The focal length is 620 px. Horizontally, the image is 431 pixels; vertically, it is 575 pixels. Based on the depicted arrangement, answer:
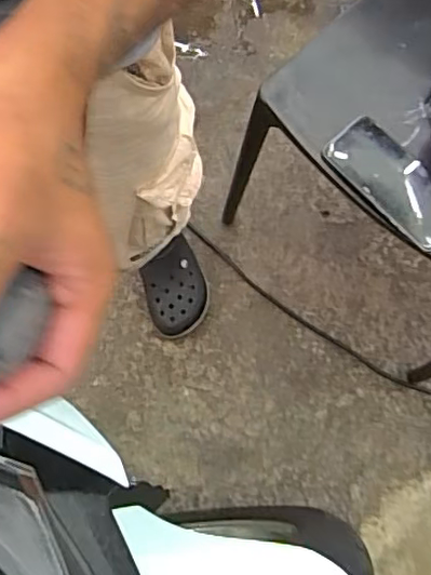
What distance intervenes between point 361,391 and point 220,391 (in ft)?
0.780

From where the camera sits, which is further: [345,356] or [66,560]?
[345,356]

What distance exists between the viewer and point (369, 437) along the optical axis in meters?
1.098

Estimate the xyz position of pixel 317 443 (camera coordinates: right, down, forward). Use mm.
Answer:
(164, 252, 1097)

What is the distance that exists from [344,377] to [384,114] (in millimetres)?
518

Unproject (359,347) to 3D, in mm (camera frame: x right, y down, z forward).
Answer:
(246, 97, 1129)

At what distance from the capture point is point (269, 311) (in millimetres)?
1143

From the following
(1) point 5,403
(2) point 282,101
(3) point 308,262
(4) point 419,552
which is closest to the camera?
(1) point 5,403

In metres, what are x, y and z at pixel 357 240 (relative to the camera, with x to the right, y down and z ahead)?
(0.260, -0.093, 1.176)

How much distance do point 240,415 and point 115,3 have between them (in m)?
0.944

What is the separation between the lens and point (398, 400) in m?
1.115

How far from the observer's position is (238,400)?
1.113 meters

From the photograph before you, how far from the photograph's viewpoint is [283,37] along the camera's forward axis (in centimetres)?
129.9

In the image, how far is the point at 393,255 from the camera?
3.836 ft

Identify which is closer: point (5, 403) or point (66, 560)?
point (5, 403)

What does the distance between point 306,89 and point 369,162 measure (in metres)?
0.116

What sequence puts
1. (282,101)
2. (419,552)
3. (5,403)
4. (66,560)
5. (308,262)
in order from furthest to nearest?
(308,262) → (419,552) → (282,101) → (66,560) → (5,403)

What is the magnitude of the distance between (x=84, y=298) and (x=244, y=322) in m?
0.923

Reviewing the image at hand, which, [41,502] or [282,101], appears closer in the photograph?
[41,502]

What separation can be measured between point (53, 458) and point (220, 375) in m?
0.728

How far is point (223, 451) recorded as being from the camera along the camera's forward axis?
1.090 m

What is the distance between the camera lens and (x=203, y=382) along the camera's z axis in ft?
3.664

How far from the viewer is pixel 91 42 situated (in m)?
0.218
